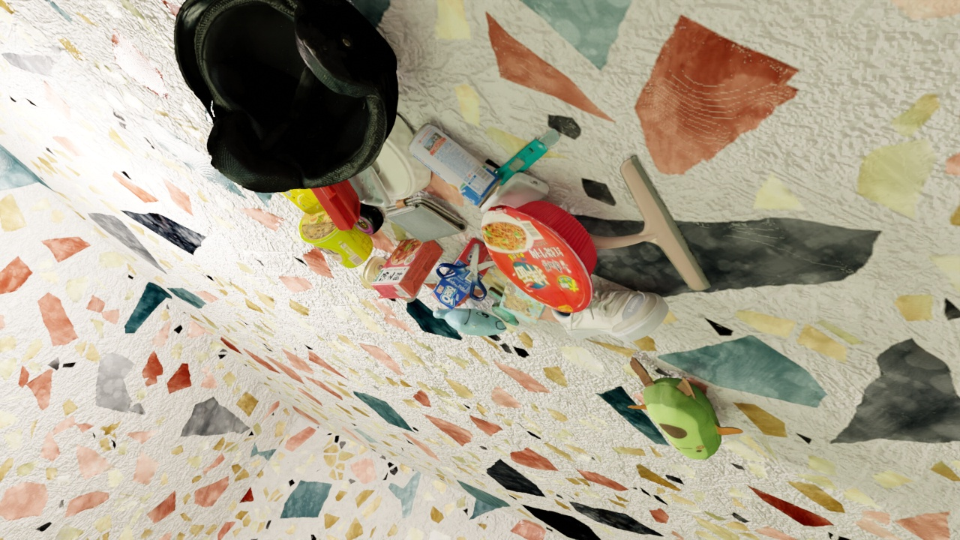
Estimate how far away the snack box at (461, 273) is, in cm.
126.4
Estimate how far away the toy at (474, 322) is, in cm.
135.6
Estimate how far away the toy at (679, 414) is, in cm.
122.4
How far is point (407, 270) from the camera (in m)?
1.275
